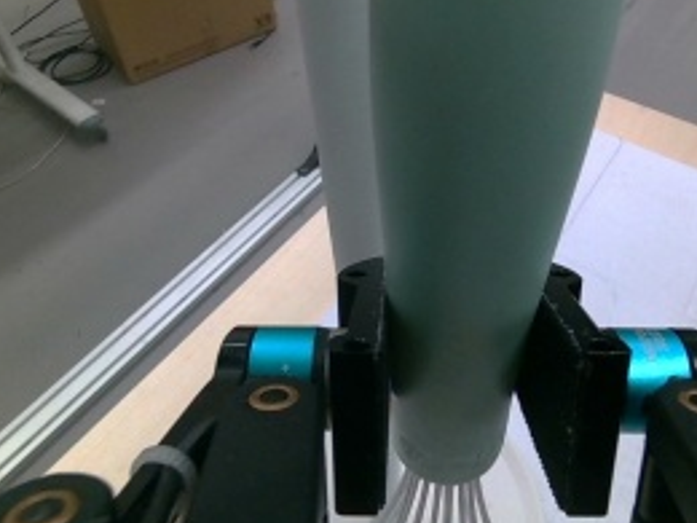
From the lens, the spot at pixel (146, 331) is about one hundred twenty-four centimetres away.
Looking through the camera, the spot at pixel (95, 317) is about one hundred twenty-eight centimetres away.
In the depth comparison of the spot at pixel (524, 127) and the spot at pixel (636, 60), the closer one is the spot at pixel (524, 127).
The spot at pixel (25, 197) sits one hundred fifty-three centimetres from the camera.
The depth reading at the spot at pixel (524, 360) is ten centimetres.
